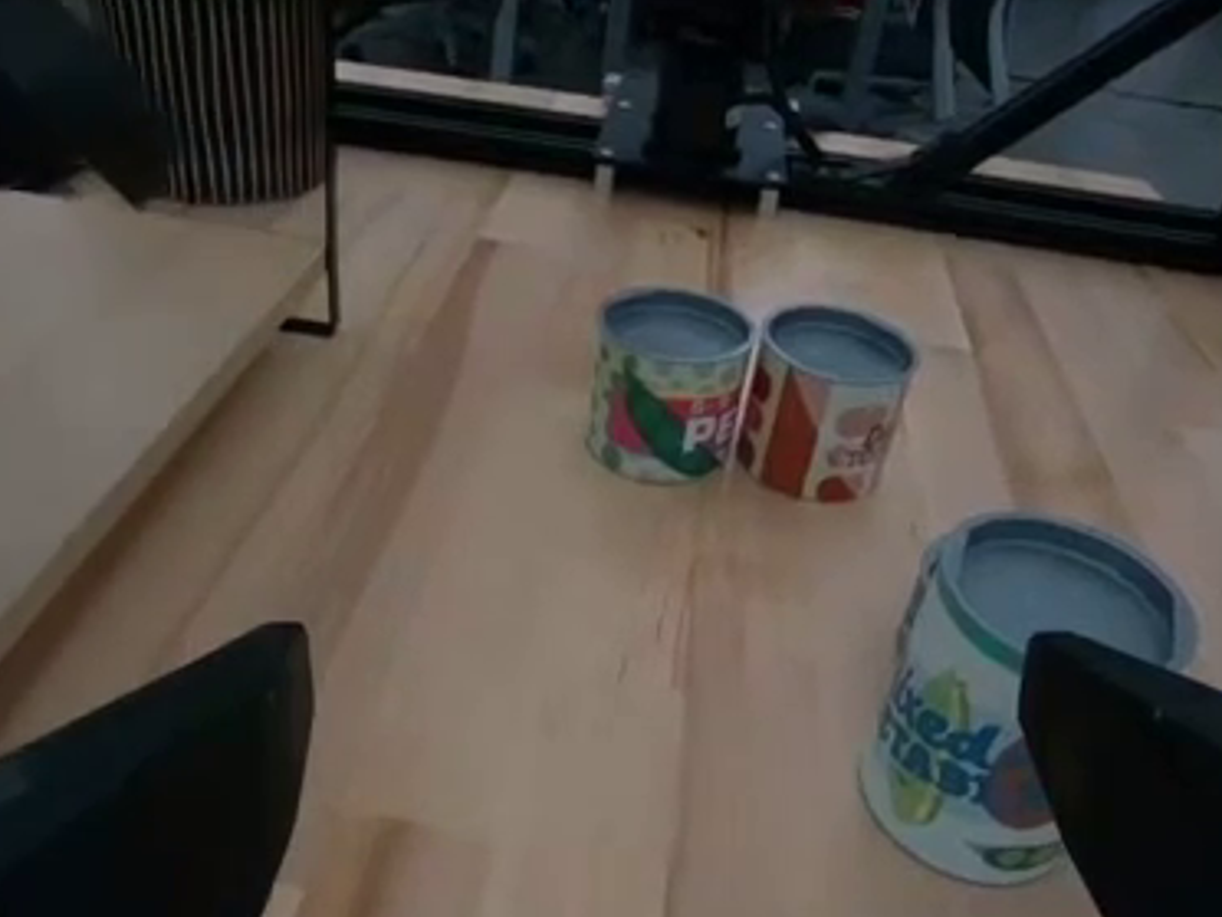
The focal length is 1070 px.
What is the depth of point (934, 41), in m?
2.90
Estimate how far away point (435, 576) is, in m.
0.38
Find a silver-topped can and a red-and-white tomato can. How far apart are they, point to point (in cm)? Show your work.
Silver-topped can: at (678, 333), depth ≈ 43.5 cm
Red-and-white tomato can: at (832, 376), depth ≈ 40.7 cm
Difference in the image plane ≈ 6.1 cm
Depth difference = 43.5 - 40.7 = 2.8 cm
Total distance = √(difference in the image plane² + depth difference²) = √(6.1² + 2.8²) = 6.7 cm
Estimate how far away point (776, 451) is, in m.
0.43
